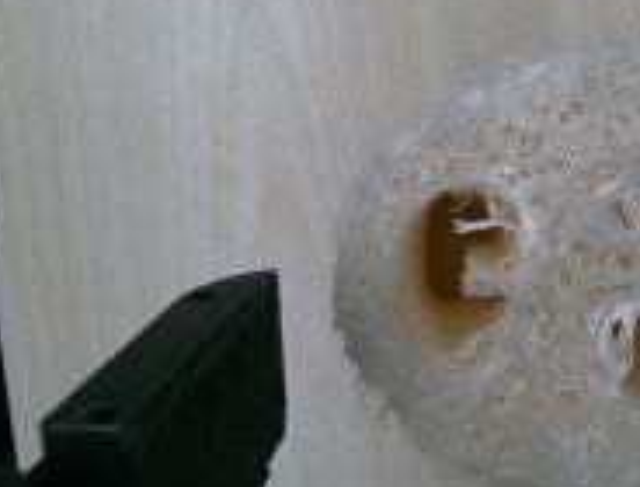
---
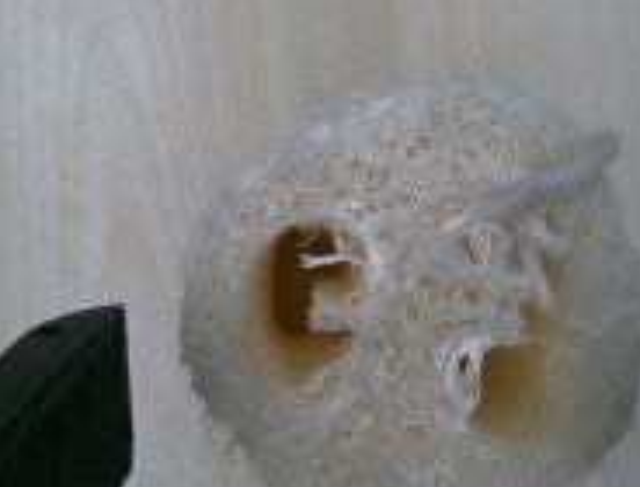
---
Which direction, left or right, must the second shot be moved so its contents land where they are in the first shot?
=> Right
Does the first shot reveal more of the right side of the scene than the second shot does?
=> No
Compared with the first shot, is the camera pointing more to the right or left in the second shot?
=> Right
